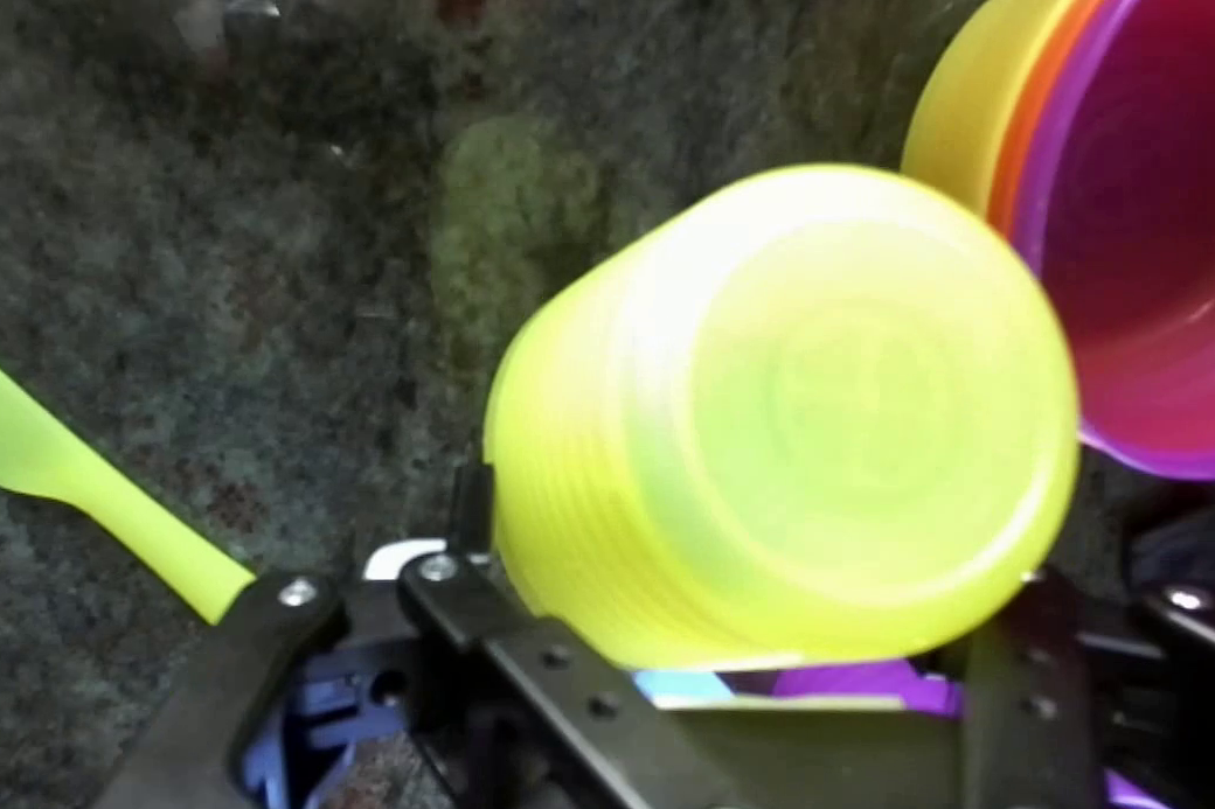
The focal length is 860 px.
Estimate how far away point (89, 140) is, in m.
0.172
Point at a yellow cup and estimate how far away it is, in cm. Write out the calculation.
Location: (783, 412)
Opposite edges: (759, 176), (800, 662)
Size in pixels = √((800 - 759)² + (662 - 176)²) = 488 px
Physical size ≈ 6.6 cm
Depth = focal length × physical size / size in pixels = 860 × 6.6 / 488 = 11.6 cm
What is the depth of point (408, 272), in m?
0.194
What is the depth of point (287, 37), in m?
0.172
